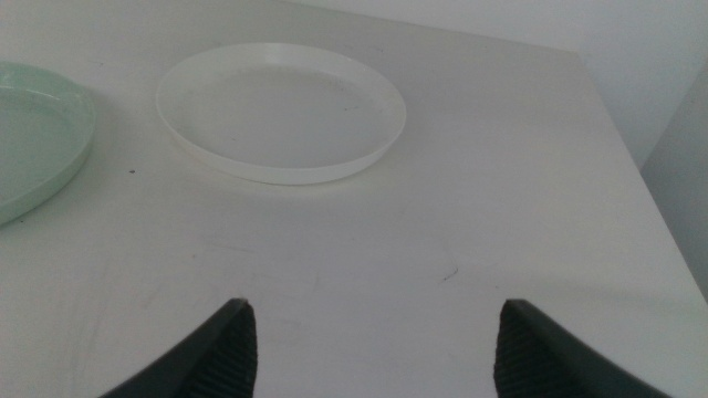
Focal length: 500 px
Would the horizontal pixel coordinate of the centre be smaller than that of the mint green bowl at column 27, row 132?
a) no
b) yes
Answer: a
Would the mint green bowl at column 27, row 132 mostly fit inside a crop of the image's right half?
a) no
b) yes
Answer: a
